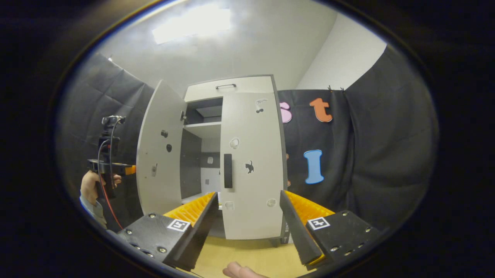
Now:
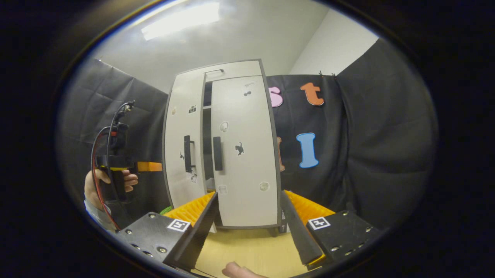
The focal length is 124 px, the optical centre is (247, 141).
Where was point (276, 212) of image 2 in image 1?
[280, 225]
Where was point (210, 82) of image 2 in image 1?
[222, 97]
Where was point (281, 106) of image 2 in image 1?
[290, 122]
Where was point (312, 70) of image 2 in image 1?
[321, 84]
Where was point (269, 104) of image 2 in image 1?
[280, 121]
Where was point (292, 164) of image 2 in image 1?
[298, 180]
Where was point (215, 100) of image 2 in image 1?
[227, 116]
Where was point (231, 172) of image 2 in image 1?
[240, 190]
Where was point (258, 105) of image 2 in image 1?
[269, 123]
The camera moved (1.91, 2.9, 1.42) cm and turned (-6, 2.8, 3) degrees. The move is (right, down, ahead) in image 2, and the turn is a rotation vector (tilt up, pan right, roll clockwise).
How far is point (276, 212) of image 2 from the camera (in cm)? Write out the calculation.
Same point in image 1: (280, 225)
Lens distortion: too large to triangulate
Depth ≈ 44.6 cm
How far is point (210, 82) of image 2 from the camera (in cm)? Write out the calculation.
Same point in image 1: (222, 97)
Lens distortion: too large to triangulate
Depth ≈ 60.3 cm
